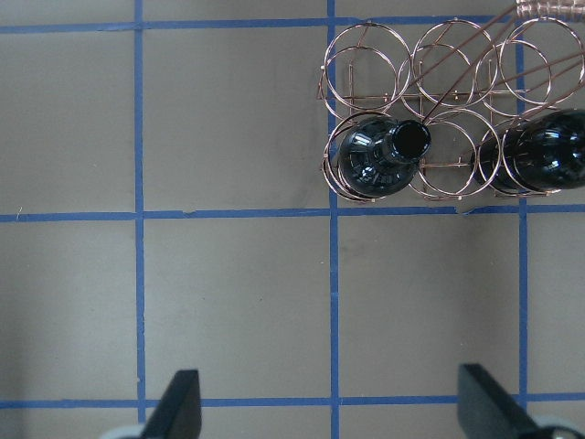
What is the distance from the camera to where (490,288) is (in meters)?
0.532

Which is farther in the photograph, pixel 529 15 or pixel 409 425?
pixel 409 425

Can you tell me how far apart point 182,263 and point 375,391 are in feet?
0.960

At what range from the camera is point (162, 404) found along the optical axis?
4.70 inches

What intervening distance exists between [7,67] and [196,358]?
1.444ft

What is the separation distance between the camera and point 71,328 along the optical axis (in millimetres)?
534

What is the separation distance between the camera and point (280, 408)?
535 millimetres

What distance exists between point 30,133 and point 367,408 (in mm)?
550

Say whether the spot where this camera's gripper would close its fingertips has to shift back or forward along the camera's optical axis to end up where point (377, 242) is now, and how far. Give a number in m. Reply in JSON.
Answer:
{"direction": "forward", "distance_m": 0.372}

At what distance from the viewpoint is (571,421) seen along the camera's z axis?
1.745 ft

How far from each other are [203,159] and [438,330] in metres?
0.366

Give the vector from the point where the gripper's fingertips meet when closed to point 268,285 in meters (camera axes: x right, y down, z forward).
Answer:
(-0.048, 0.027, 0.374)

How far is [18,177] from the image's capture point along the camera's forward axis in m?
0.532

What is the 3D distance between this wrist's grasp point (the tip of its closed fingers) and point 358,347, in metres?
0.394

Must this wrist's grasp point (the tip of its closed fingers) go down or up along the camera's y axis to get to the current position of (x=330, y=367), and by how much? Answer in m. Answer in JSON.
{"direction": "down", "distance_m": 0.130}

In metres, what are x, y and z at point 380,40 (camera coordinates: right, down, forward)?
(0.104, -0.222, 0.531)

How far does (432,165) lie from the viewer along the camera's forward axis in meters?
0.528

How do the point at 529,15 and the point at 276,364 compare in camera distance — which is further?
the point at 276,364

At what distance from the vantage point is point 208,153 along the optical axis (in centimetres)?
53.2

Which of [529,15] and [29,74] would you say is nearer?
[529,15]

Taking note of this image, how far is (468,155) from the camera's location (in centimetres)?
52.9

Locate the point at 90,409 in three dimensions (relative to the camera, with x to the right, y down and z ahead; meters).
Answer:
(-0.264, 0.245, 0.535)

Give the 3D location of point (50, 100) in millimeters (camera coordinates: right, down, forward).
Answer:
(-312, -147, 531)

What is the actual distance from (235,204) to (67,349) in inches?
11.13

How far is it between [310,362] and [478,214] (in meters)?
0.282
